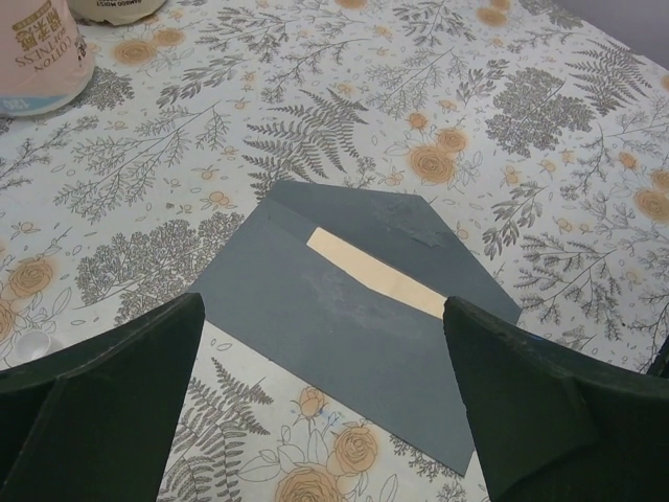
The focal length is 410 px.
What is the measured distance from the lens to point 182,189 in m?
0.333

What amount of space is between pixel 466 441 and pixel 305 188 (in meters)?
0.223

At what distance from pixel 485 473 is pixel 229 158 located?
309 millimetres

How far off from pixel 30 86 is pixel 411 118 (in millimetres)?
332

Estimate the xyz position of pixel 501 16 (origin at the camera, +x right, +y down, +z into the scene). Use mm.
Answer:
(224, -306, 520)

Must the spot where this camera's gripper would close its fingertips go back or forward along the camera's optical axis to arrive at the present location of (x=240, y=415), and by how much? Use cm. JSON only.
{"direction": "forward", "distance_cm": 10.6}

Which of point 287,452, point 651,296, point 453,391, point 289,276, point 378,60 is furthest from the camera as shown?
point 378,60

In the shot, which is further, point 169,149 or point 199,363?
point 169,149

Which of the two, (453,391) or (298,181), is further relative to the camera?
(298,181)

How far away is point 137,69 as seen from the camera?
395 millimetres

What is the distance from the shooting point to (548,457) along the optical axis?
8.0cm

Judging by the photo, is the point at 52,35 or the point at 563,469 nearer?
the point at 563,469

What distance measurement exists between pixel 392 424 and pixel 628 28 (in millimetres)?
607

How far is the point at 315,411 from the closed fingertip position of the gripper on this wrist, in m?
0.140

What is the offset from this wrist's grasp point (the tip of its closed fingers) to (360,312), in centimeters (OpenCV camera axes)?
(2.6, 2.3, 14.8)

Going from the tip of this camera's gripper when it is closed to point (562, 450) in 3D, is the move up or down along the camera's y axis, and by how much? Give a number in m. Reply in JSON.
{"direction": "down", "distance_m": 0.018}

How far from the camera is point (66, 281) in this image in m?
0.284

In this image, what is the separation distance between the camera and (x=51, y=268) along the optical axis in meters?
0.288

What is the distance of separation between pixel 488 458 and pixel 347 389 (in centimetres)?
16.9

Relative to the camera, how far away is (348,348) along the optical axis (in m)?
0.284

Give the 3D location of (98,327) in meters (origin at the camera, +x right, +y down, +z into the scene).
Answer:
(-0.152, 0.049, 0.271)

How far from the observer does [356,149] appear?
0.377 metres

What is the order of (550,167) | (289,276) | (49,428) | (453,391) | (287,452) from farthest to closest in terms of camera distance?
(550,167) → (289,276) → (453,391) → (287,452) → (49,428)

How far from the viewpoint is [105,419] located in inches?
3.32

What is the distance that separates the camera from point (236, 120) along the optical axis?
1.237 feet

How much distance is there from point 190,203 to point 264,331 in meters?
0.123

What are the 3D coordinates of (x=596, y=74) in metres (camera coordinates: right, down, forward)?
(0.322, -0.214, 0.482)
